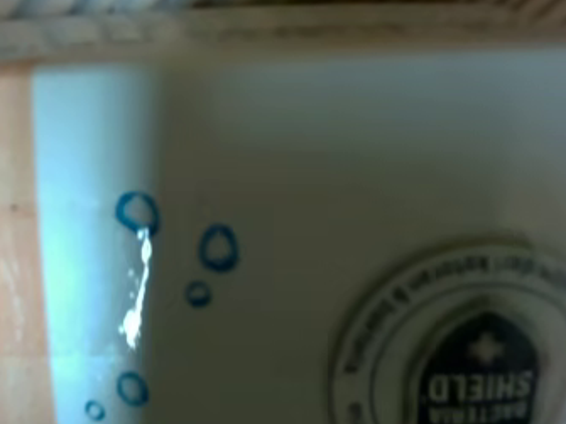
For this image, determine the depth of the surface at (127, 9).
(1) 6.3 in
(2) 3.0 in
2
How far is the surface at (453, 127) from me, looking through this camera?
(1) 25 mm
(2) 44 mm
2
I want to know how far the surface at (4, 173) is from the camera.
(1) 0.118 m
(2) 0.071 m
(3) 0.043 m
3
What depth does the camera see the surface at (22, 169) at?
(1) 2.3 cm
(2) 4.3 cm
2
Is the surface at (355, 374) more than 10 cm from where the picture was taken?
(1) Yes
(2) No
2
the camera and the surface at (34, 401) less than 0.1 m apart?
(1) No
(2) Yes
2
